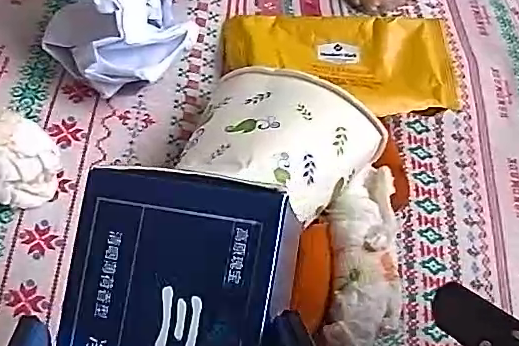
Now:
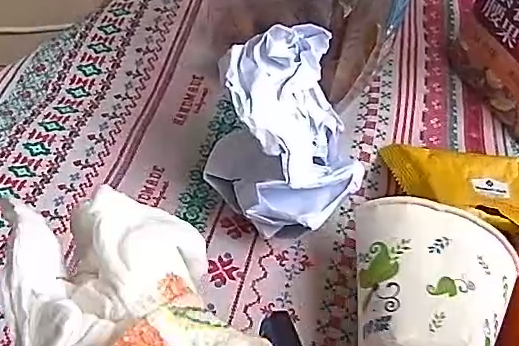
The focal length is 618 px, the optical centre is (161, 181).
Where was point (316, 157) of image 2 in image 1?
[151, 18]
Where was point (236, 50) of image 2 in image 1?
out of view
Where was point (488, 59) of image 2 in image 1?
out of view
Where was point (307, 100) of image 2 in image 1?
out of view
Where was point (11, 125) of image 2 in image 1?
out of view
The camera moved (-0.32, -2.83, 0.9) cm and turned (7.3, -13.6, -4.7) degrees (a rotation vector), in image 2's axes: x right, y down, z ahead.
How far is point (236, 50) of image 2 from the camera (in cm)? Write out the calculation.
Match in image 1: out of view, so can't triangulate
Estimated depth ≈ 27.1 cm
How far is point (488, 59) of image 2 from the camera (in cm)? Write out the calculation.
Match in image 1: out of view, so can't triangulate
Estimated depth ≈ 34.3 cm
